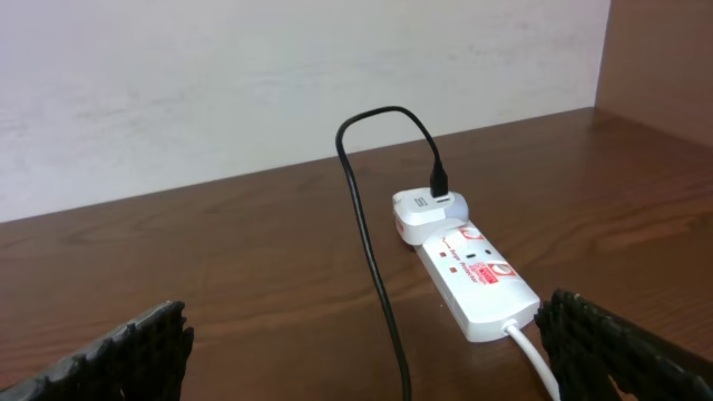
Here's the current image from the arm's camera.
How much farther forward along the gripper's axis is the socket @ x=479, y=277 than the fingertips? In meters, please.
0.177m
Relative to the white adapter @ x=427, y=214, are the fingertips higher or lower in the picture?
lower
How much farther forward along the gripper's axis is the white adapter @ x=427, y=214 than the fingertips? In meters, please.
0.232m
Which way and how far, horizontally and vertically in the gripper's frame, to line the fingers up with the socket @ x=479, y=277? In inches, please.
right: 4.1in, then down: 4.5in
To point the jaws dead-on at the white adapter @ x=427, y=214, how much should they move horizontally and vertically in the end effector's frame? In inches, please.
right: 2.7in, then down: 3.3in
